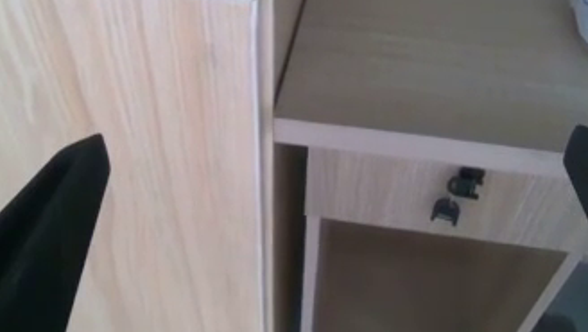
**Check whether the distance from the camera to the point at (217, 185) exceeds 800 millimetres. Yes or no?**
no

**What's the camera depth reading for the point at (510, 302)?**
768 millimetres

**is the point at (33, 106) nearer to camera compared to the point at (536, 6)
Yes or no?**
yes

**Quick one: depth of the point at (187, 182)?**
550 millimetres

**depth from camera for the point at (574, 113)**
498 millimetres

